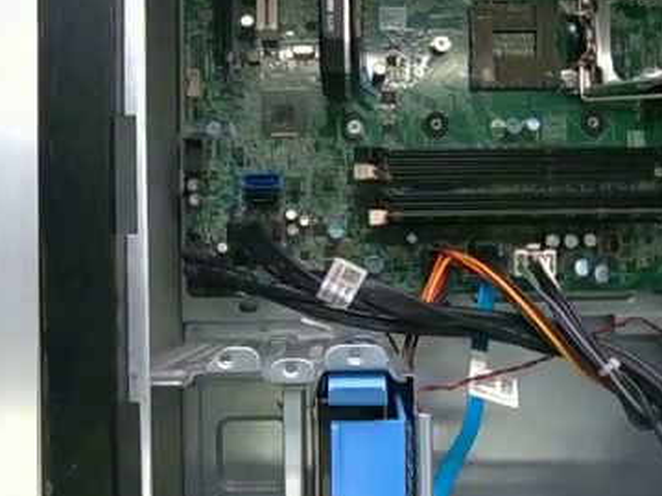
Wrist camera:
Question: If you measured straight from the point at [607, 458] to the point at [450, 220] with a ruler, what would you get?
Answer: It's about 14.6 cm.

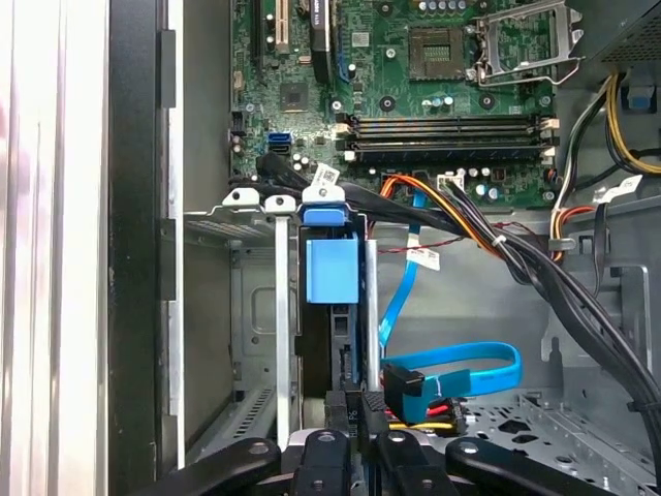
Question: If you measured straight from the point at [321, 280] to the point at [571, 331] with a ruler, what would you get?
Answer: It's about 13.2 cm.

